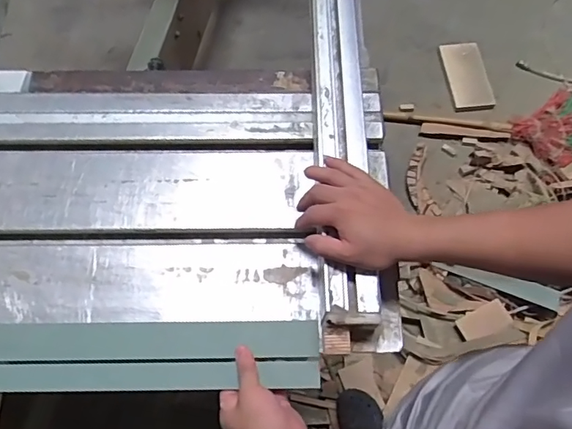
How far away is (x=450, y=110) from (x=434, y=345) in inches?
31.59

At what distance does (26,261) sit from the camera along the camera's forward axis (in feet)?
1.950

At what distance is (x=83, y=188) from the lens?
0.631m

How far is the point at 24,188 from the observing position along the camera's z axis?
2.062 feet

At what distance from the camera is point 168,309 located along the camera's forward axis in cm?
57.3

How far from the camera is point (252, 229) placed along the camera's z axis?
61.9 centimetres

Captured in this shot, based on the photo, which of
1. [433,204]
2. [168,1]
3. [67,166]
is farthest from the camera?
[433,204]

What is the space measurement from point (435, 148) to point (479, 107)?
228 mm

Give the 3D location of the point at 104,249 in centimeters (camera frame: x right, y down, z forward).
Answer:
(-22.1, 4.2, 59.8)

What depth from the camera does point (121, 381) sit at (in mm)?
538

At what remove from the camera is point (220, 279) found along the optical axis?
1.937 feet

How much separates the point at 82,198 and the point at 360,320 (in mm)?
377

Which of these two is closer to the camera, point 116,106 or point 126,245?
point 126,245

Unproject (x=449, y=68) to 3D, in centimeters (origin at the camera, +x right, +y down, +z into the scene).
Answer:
(57.0, -51.0, 172.0)

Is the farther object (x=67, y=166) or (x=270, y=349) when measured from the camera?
(x=67, y=166)

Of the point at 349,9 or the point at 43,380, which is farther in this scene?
the point at 349,9

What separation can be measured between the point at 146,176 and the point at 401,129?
1170 millimetres

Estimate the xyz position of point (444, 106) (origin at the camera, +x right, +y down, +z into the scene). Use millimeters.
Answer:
(537, -365, 1665)

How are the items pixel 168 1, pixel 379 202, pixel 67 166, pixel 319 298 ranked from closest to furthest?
pixel 379 202 < pixel 319 298 < pixel 67 166 < pixel 168 1

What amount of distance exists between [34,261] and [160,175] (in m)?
0.183

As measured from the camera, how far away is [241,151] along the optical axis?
661mm

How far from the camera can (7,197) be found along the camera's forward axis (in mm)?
624

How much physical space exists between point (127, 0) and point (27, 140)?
155.3 centimetres
